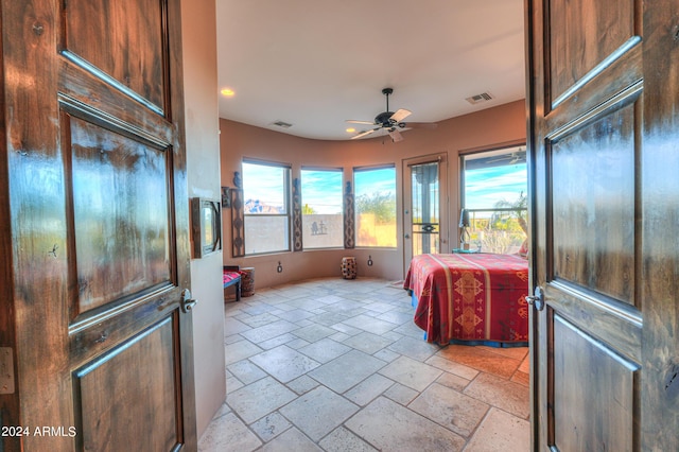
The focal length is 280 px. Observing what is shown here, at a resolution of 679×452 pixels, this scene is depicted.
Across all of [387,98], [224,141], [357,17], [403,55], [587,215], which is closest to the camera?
[587,215]

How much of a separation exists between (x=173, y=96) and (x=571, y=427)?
211 cm

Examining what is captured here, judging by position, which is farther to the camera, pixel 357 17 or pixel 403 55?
pixel 403 55

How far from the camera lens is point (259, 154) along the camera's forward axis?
536 cm

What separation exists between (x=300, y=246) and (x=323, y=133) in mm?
2453

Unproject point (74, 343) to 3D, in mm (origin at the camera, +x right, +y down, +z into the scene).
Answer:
(-669, 296, 699)

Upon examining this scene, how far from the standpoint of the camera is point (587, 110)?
91 centimetres

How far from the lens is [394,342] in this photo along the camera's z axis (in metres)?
2.97

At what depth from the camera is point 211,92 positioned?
190cm

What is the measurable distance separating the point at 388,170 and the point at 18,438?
5968 millimetres

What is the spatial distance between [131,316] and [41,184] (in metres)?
0.50

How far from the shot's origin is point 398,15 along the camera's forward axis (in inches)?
97.3

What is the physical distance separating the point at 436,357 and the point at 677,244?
7.91ft

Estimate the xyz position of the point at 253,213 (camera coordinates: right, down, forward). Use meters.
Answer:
(-1.69, -0.24, 5.40)

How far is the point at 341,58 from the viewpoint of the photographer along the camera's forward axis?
3.11m

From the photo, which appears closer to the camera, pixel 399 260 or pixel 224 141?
pixel 224 141

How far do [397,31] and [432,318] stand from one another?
9.51 feet

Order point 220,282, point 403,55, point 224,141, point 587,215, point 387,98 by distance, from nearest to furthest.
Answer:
point 587,215
point 220,282
point 403,55
point 387,98
point 224,141

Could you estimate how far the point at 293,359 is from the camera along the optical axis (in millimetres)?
2635

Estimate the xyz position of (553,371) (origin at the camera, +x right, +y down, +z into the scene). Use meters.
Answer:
(0.92, 0.63, 1.19)

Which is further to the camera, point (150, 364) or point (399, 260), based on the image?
point (399, 260)

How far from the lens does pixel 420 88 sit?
12.7ft

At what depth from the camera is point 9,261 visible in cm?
54
